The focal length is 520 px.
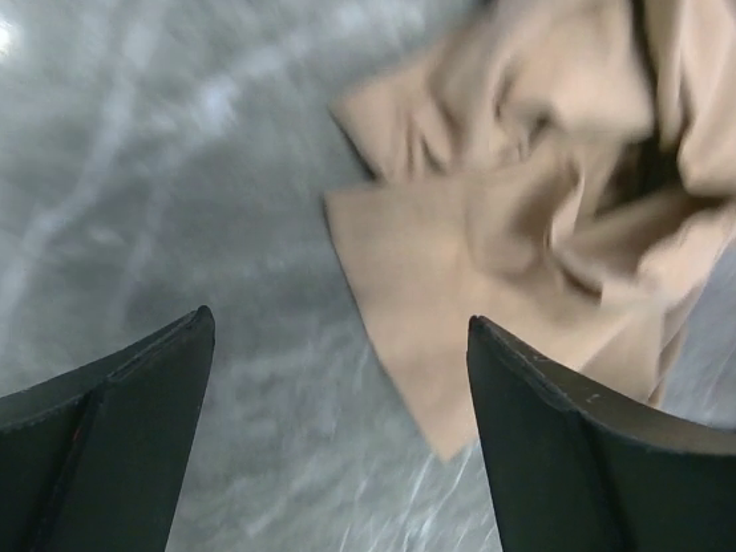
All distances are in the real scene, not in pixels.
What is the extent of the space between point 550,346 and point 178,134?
0.574 feet

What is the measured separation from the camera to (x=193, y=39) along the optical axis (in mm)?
159

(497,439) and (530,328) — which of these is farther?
(530,328)

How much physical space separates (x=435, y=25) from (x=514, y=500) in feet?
0.583

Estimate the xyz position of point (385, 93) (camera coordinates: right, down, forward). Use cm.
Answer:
(0.7, -7.0, 19.8)

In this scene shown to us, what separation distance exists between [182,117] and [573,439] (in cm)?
14.5

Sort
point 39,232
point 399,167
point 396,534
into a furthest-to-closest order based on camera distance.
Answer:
point 396,534 → point 399,167 → point 39,232

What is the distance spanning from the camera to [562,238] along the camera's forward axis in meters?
0.209

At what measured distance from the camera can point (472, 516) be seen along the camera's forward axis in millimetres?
302

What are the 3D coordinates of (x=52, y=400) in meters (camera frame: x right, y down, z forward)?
(-0.050, 0.020, 0.082)

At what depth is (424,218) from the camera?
0.211 m

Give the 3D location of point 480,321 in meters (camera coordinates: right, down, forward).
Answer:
(0.030, 0.012, 0.142)

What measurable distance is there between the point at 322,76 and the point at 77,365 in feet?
0.421

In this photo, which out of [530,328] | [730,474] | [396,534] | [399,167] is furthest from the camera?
[396,534]

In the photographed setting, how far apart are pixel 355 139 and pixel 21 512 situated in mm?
160

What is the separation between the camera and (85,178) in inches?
6.01

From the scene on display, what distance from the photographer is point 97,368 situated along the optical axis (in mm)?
98

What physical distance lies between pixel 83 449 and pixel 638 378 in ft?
0.868

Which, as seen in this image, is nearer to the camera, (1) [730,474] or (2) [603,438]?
(1) [730,474]

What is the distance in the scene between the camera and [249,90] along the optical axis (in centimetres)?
17.3

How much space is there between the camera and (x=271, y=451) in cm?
21.4

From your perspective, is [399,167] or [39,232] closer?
[39,232]

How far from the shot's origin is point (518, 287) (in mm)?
231
